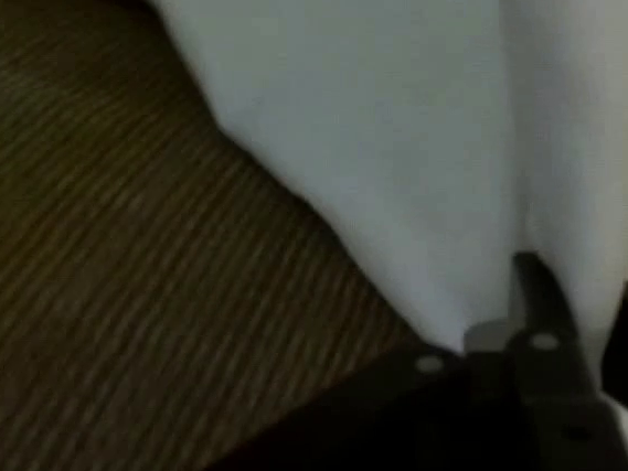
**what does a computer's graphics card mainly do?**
it mainly handles drawing images and video for the screen.

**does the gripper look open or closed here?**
it looks closed, or nearly so, around the pale material.

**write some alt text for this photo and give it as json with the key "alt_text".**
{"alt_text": "dim, blurry close-up of pale, soft-looking material beside a brown ribbed surface, with dark gripper parts at the bottom right"}

**What's the camera depth reading for the spot @ (366, 43)? Tell me briefly.**
That's 18.8 cm.

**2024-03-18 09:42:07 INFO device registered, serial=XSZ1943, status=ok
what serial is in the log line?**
the serial is XSZ1943.

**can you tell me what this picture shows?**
a blurry close-up of dark gripper parts at the bottom right against some pale, fabric-like material, with a brown ribbed surface on the left.

